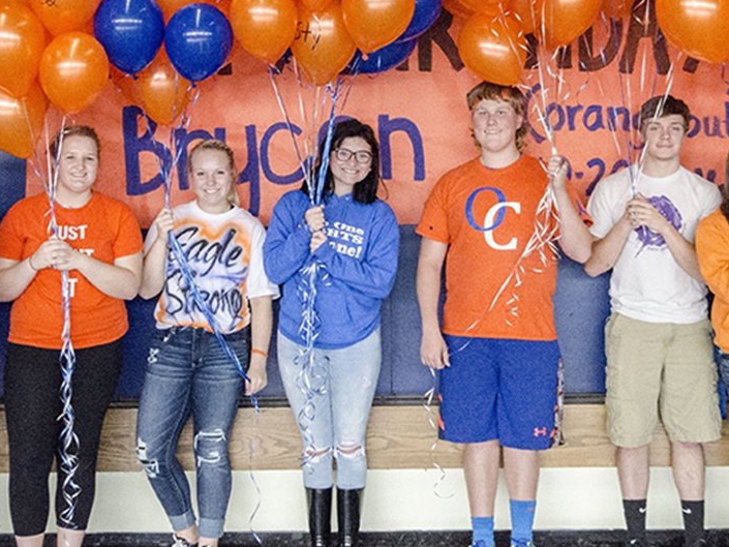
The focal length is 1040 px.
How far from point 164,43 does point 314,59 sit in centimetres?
45

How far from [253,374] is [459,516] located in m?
0.89

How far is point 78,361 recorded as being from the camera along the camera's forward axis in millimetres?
3114

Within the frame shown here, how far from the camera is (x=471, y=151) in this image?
354 centimetres

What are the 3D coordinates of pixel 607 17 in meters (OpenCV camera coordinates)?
(0.80, -0.84, 3.38)

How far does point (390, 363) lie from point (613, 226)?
882mm

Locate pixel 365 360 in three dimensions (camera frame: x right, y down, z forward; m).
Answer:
(0.00, 0.27, 3.22)

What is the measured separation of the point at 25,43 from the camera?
9.24 ft

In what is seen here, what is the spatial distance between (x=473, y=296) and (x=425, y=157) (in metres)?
0.60

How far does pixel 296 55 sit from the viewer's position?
3023 millimetres

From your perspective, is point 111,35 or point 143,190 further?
point 143,190

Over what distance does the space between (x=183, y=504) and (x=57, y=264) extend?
2.92 feet

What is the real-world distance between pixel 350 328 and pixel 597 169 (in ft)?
3.43

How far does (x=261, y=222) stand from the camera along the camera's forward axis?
3.43 meters

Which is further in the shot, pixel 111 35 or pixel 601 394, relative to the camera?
pixel 601 394

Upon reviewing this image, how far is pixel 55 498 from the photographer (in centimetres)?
338

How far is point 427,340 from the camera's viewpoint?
3.25 meters

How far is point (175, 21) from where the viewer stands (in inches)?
115

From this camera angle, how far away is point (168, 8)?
3023 millimetres

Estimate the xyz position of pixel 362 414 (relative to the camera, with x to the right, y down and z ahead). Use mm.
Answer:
(-8, 432, 3241)
